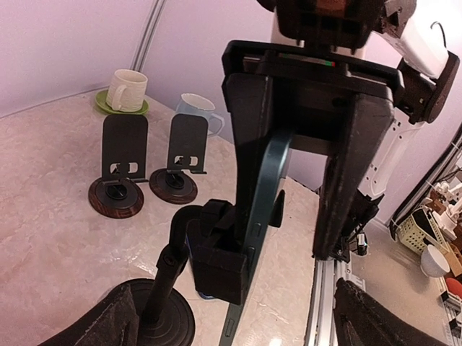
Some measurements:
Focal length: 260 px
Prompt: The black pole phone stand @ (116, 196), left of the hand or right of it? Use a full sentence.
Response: Aligning the TCP with the black pole phone stand @ (116, 196) requires a shift to the left.

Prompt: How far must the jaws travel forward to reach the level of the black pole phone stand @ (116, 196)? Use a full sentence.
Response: Along the gripper's pointing direction, the black pole phone stand @ (116, 196) lies ahead of the fingertips by 25.9cm.

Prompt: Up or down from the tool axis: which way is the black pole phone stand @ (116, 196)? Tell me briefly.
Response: Go down.

